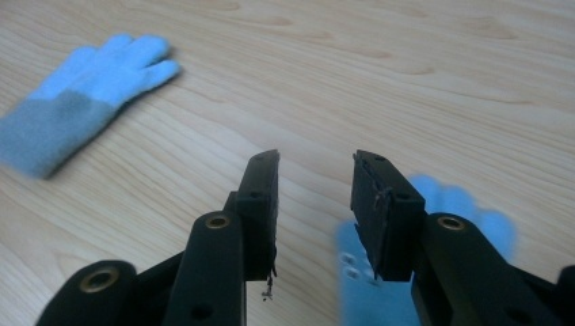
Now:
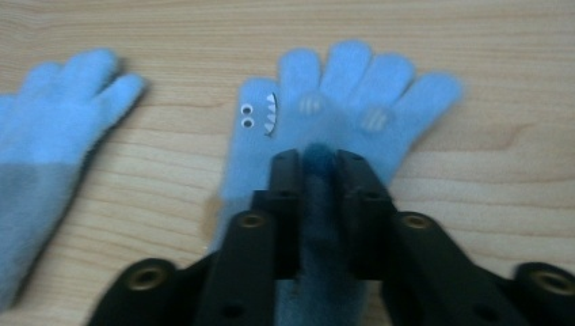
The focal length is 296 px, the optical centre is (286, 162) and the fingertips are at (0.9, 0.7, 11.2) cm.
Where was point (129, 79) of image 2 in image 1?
[170, 63]
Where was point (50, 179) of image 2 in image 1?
[96, 111]
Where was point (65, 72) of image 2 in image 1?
[133, 46]
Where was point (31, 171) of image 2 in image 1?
[88, 102]
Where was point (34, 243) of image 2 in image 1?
[73, 146]
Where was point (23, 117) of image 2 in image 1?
[96, 65]
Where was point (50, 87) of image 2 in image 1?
[120, 52]
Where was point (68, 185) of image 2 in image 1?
[105, 118]
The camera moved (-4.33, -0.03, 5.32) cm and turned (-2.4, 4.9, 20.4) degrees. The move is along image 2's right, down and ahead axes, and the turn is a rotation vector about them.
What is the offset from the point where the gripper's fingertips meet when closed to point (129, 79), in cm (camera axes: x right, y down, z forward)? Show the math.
Same point in image 1: (170, 63)
Lens distortion: small
Without the rotation = (170, 63) rotated by (2.4, -4.9, -20.4) degrees = (107, 99)
Disparity in x = 107 - 129 = -22 px
Pixels from centre = 107 - 286 = -179 px
Depth = (focal length * move right - pixels from centre * move ahead) / disparity = (296 * (-4.33) - (-179) * 5.32) / (-22) = (-1281.68 - (-952.28)) / (-22) = -329.4 / (-22) = 15.0 cm
Right of the camera = (x - centre x) * depth / focal length = (129 - 286) * 15.0 / 296 = -8.0 cm
Down from the camera = (y - centre y) * depth / focal length = (79 - 162) * 15.0 / 296 = -4.2 cm
From the fingertips = (right, down, depth) - fingertips = (-8.0, -4.2, 15.0) - (0.9, 0.7, 11.2) = (-8.9, -4.9, 3.8) cm
Would closing now pinch that exact spot? no
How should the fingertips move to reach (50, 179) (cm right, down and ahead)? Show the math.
Same point in image 1: (96, 111)
Lens distortion: small
Without the rotation = (96, 111) rotated by (2.4, -4.9, -20.4) degrees = (49, 174)
Disparity in y = 174 - 179 = -5 px, too small to triangulate
Estimated depth ~ 12.7 cm
Right of the camera ~ -10.3 cm
Down from the camera ~ 0.8 cm
From the fingertips = (right, down, depth) - fingertips = (-10.3, 0.8, 12.7) - (0.9, 0.7, 11.2) = (-11.2, 0.1, 1.5) cm
Would closing now pinch that exact spot? no
